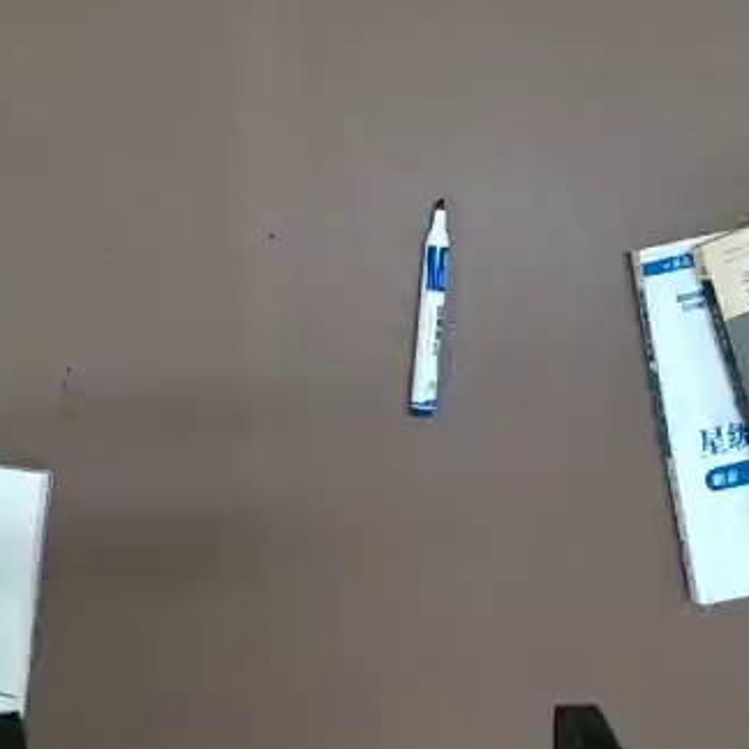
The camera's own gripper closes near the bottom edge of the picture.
[INFO] forward gripper travel left to the marker at column 433, row 250 (mm): 425
[INFO] the marker at column 433, row 250 vertical offset from gripper line, tool frame (mm): 100 up
[INFO] left/right shift for the marker at column 433, row 250 (mm): 61 to the right
